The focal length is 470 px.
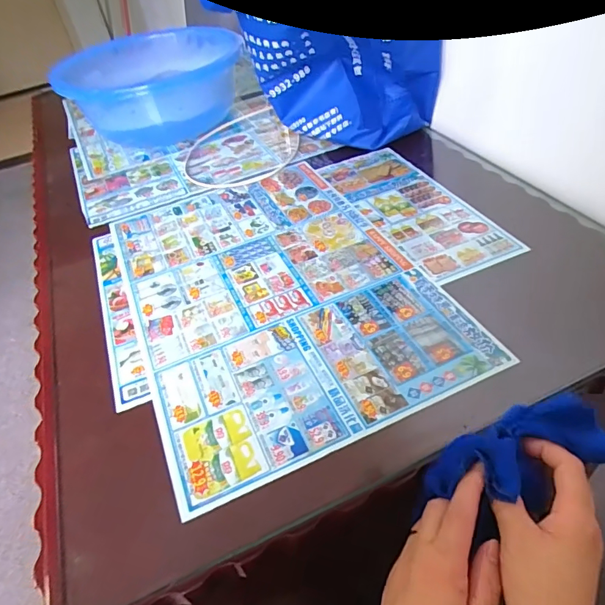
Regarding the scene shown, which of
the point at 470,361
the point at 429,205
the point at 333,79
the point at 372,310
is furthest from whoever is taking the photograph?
the point at 333,79

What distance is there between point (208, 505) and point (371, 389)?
15.5 centimetres

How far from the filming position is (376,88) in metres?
0.702

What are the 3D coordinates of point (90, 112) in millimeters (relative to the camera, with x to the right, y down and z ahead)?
(-364, -325, 798)

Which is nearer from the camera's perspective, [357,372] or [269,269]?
[357,372]

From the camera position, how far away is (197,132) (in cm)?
83.6

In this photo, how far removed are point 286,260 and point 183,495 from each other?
278mm

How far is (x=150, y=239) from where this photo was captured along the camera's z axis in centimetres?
59.9

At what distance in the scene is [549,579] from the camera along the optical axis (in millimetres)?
272

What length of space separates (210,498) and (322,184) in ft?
1.450

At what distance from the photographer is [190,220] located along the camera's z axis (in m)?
0.623

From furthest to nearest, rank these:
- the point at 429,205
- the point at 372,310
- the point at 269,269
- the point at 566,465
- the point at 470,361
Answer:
the point at 429,205, the point at 269,269, the point at 372,310, the point at 470,361, the point at 566,465

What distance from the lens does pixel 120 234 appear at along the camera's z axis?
61.7 cm

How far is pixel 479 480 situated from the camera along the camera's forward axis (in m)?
0.321

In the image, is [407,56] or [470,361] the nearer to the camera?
[470,361]

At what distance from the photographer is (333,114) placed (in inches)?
27.45

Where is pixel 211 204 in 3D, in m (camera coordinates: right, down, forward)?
(-0.126, -0.136, 0.645)

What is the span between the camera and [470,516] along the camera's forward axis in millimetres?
308

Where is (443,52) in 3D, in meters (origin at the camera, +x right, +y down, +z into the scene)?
(0.202, -0.357, 0.664)

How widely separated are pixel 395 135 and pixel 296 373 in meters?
0.438

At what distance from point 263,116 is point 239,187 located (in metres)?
0.257

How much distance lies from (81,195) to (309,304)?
44.9 cm
